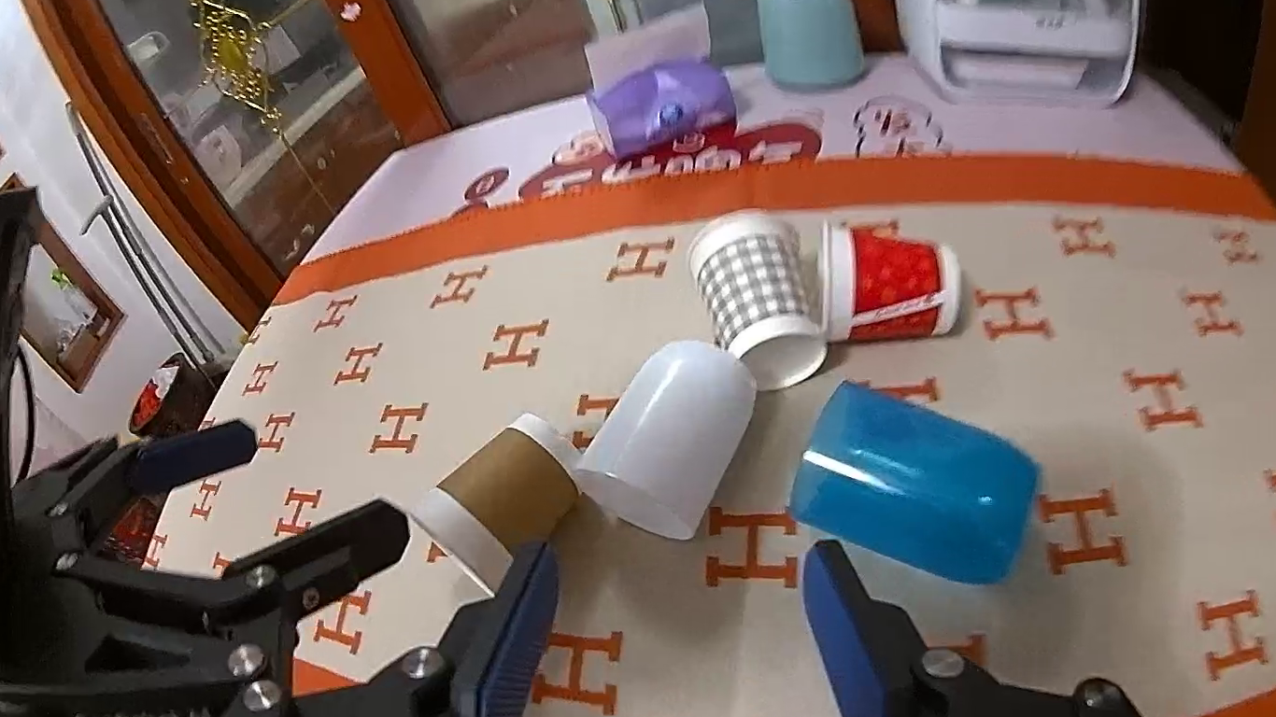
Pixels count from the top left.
[INFO] the white cup located at x=655, y=466 breadth: 62 mm.
[INFO] the white cup located at x=655, y=466 measured length: 100 mm.
[INFO] front-most of the white cup located at x=655, y=466, the blue translucent cup located at x=929, y=491: The blue translucent cup.
[INFO] the purple tissue pack range from camera: 511 mm.
